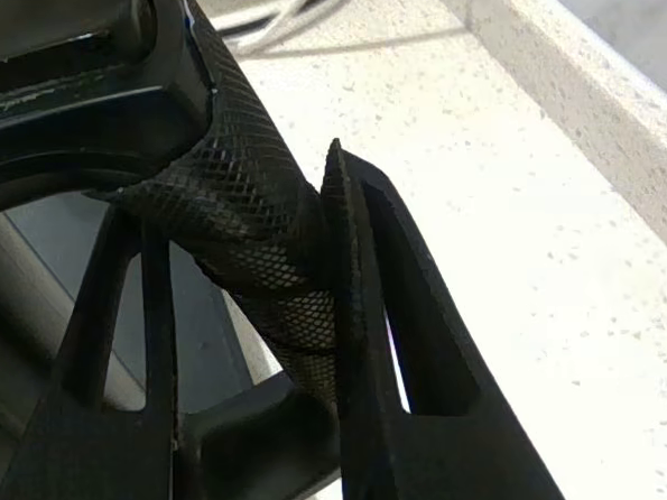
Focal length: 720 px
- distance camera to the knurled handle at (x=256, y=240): 4.0 in.
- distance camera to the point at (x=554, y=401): 11.4 in.
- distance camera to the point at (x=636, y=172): 13.3 in.
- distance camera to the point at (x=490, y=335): 12.1 in.
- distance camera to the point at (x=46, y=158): 3.1 in.
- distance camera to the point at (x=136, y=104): 3.1 in.
